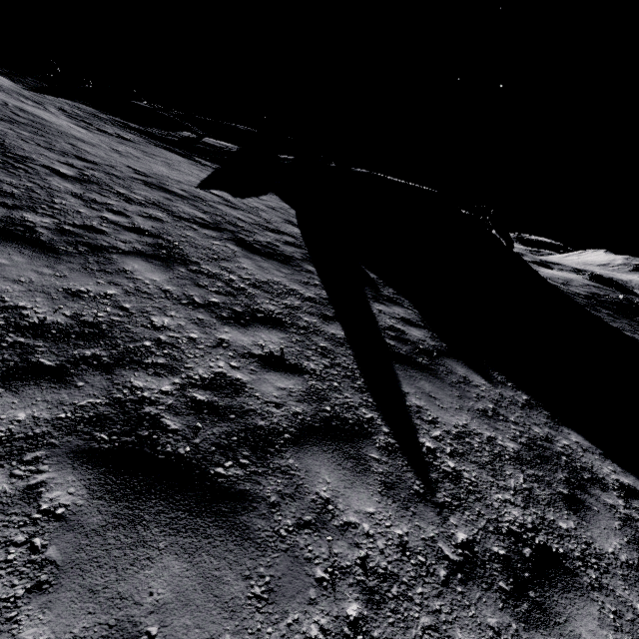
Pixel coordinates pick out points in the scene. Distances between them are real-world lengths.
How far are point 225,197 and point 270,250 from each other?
15.7ft

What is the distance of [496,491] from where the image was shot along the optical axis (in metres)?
3.54

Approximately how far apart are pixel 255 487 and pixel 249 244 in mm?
6314

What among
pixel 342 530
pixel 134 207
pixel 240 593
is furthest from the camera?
pixel 134 207

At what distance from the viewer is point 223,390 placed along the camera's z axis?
3.32m

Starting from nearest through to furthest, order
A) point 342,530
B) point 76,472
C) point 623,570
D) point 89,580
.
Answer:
point 89,580 < point 76,472 < point 342,530 < point 623,570

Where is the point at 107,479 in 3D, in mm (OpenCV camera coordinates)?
(-1464, 1106, 2205)

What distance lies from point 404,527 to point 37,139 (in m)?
12.8

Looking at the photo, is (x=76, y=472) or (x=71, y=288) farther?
(x=71, y=288)

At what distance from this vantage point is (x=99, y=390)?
2781 mm

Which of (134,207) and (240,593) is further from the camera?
(134,207)

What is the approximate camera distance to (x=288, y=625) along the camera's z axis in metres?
1.89

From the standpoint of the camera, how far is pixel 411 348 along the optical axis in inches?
238

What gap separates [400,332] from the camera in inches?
257

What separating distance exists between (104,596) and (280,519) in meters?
1.10

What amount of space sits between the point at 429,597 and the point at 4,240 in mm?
6114

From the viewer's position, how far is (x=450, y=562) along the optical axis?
261 cm

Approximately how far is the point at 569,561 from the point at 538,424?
8.51 ft

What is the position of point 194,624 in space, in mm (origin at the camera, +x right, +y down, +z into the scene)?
(-686, 1670, 1749)

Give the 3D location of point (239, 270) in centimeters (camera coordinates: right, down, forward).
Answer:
(-157, -96, 623)

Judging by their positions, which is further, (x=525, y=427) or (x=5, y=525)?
(x=525, y=427)

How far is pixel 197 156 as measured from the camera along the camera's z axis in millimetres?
19000

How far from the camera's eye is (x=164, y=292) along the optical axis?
4539 mm
